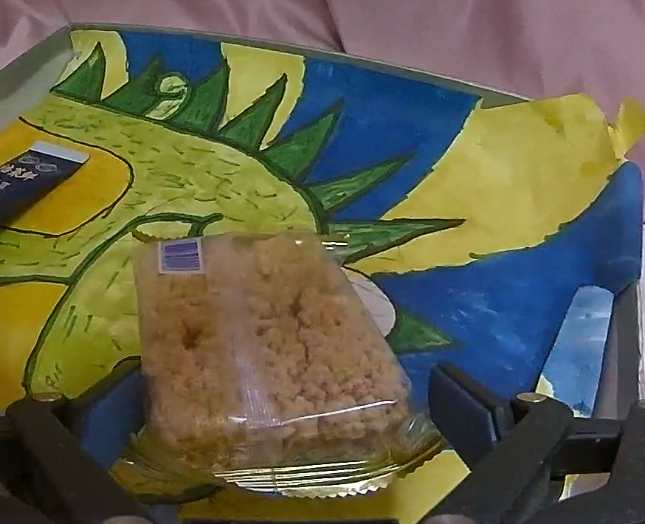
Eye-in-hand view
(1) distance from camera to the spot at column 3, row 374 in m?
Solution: Around 0.195 meters.
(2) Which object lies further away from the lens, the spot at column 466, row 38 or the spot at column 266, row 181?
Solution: The spot at column 466, row 38.
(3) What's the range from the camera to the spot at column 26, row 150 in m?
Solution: Around 0.285 meters.
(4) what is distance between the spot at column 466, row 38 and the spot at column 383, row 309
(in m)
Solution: Around 0.231 meters.
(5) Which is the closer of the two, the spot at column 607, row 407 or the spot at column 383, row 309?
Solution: The spot at column 607, row 407.
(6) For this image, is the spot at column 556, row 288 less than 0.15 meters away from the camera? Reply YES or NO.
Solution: NO.
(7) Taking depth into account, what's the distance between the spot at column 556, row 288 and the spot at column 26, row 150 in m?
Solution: Around 0.289 meters.
